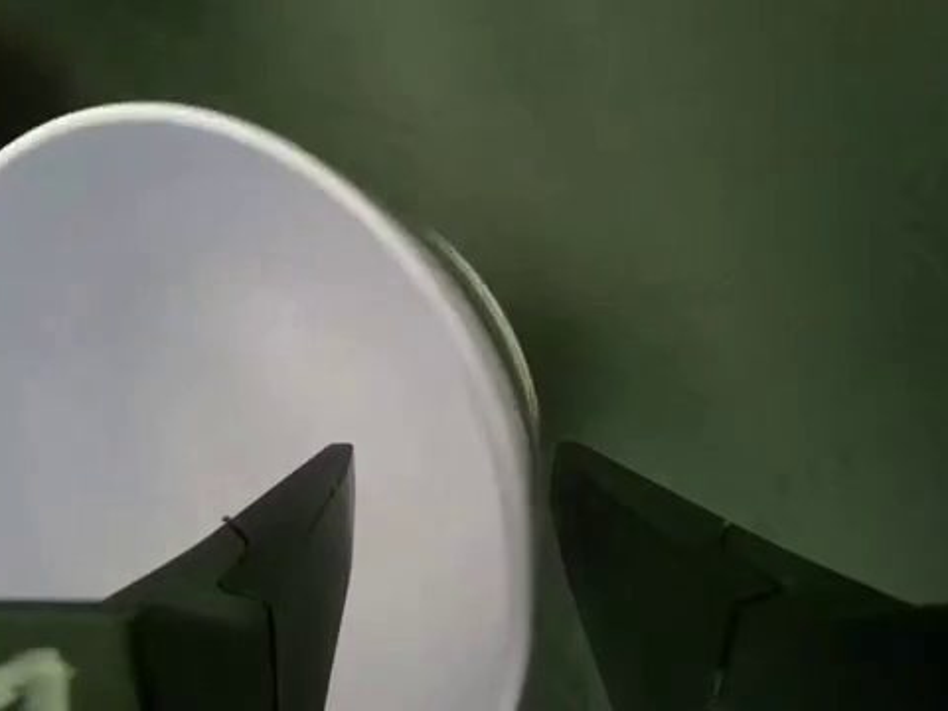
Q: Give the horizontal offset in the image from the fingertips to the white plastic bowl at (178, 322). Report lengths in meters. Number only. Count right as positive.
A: -0.075
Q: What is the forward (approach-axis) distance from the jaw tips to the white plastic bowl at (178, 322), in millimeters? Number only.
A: 90
